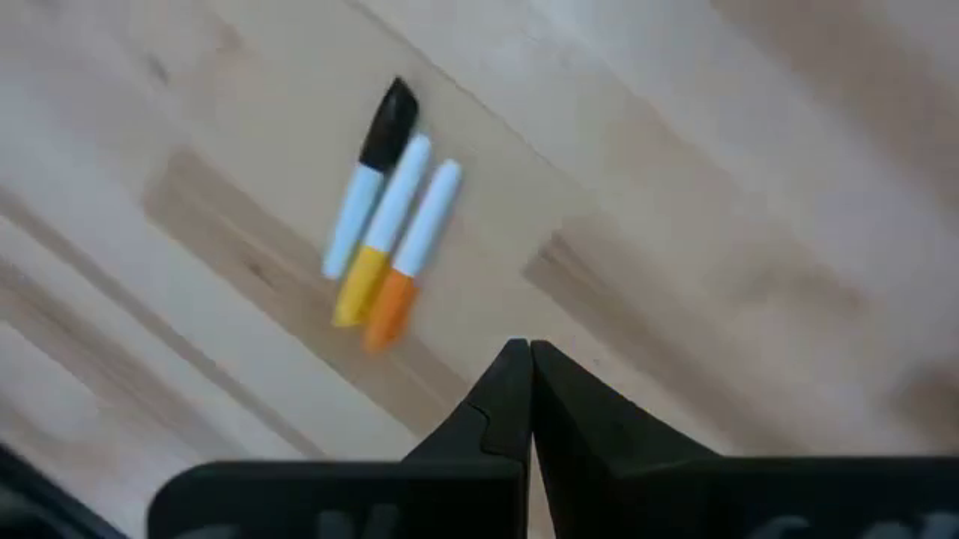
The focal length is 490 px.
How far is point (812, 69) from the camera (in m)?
0.20
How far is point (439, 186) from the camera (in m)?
0.20
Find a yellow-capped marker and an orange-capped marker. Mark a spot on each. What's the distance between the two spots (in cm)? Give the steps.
Yellow-capped marker: at (370, 264), depth ~ 20.5 cm
Orange-capped marker: at (397, 291), depth ~ 20.7 cm
Gap in the image plane ~ 1.6 cm
Depth gap = 20.7 - 20.5 = 0.2 cm
Total distance = sqrt(gap in the image plane**2 + depth gap**2) = sqrt(1.6**2 + 0.2**2) = 1.6 cm
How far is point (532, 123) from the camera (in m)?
0.20
